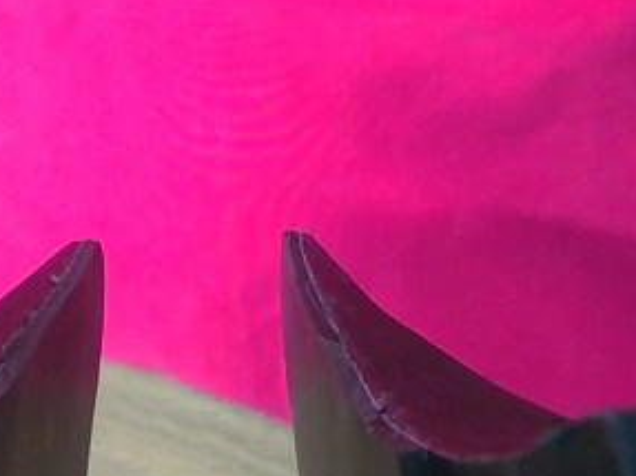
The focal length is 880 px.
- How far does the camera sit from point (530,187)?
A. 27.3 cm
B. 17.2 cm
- B
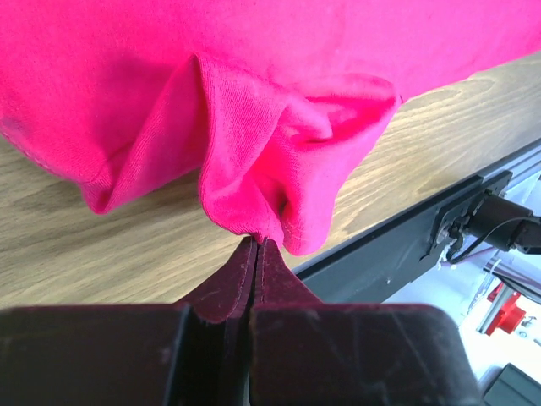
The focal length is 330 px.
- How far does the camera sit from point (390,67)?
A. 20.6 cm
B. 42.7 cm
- A
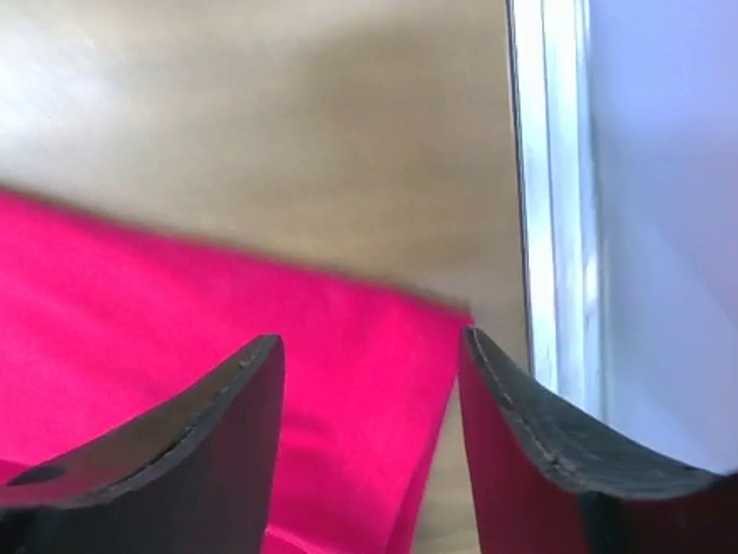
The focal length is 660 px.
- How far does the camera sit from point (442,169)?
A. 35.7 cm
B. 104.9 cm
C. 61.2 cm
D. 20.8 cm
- D
